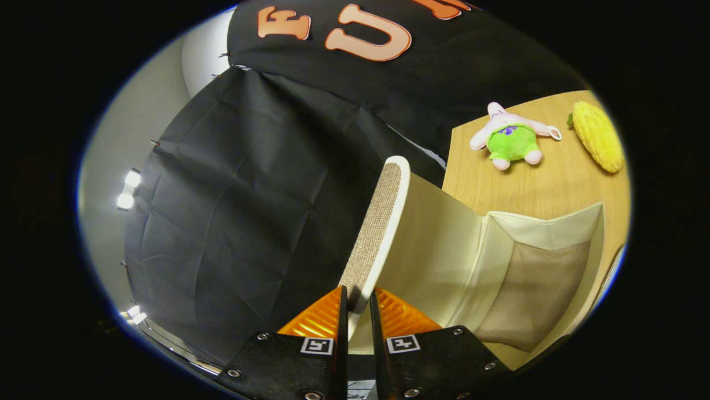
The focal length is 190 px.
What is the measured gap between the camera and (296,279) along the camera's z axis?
71.3 centimetres

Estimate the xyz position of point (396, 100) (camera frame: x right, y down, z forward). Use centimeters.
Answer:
(20.9, -58.8, 83.3)

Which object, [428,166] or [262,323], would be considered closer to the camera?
[262,323]

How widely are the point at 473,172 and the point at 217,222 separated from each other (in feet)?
3.272

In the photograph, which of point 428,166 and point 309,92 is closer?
point 309,92

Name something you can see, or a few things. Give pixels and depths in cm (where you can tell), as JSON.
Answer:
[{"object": "wooden table", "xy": [530, 187]}, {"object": "storage box lid", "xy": [377, 225]}, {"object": "plush toy", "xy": [510, 140], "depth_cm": 30.9}, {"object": "open storage box", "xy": [536, 265]}, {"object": "yellow corn toy", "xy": [598, 135]}]

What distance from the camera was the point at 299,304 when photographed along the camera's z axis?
69.1cm

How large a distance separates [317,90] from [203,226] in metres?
0.978

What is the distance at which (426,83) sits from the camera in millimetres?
633

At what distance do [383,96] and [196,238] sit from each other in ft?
3.885

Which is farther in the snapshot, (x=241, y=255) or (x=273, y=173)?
(x=273, y=173)

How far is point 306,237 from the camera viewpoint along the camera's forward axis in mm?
771

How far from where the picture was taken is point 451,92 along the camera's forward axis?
620 mm

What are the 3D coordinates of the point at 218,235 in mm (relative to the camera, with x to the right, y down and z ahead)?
(-582, 166, 646)

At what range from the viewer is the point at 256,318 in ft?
1.974

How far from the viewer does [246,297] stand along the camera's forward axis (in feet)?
2.022

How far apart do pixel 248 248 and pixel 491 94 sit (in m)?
1.239

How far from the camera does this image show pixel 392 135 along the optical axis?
1.012 meters
